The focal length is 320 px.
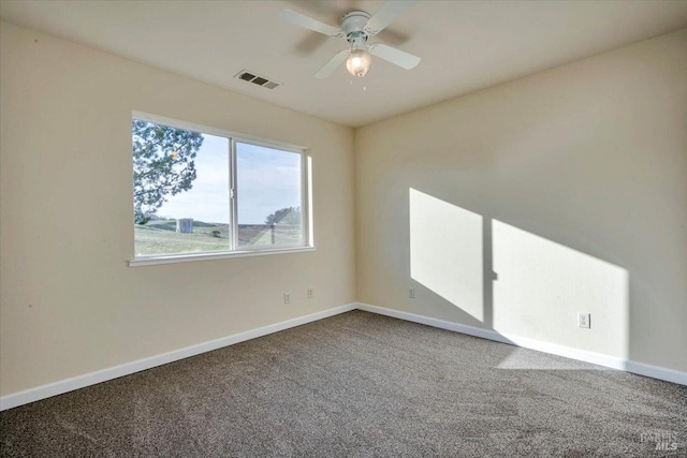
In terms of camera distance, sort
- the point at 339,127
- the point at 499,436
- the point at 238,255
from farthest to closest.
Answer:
the point at 339,127, the point at 238,255, the point at 499,436

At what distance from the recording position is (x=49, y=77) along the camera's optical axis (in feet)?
7.41

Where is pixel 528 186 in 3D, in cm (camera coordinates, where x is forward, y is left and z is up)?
(297, -171, 40)

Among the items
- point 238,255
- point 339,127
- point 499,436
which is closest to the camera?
point 499,436

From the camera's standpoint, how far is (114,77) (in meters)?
2.52

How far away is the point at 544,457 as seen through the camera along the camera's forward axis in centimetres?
161

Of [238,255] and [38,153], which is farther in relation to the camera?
[238,255]

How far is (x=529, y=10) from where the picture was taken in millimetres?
2045

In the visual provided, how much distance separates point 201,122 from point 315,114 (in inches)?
54.9

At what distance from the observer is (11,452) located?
1.70m

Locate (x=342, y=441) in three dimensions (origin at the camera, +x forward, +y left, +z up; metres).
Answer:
(1.75, 0.00, -1.16)

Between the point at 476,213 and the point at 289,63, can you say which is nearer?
the point at 289,63

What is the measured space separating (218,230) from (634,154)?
11.8ft

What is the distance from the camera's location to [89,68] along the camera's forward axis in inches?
95.0

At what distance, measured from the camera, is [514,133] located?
120 inches

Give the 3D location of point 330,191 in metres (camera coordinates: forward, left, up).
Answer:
(4.18, 0.17, 0.49)

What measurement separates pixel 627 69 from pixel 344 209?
9.98ft

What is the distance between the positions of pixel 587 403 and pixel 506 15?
8.42 feet

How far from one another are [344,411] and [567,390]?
5.13 feet

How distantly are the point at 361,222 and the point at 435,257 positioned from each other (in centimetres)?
120

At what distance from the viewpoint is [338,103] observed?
3555mm

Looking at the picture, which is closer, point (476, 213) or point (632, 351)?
point (632, 351)

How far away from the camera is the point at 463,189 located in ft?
11.2
